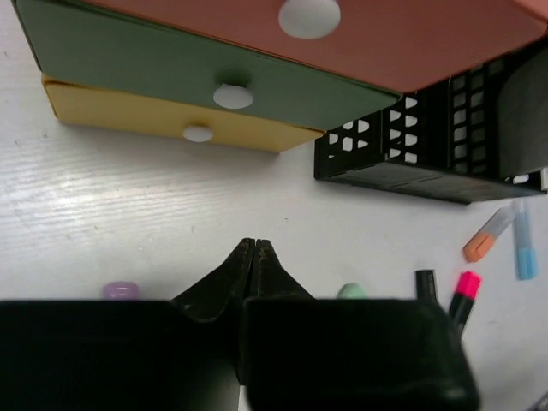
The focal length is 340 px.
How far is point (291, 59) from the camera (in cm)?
15.3
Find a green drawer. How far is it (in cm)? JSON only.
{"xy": [88, 46], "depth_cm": 14.4}
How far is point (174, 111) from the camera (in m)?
0.216
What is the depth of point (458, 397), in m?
0.029
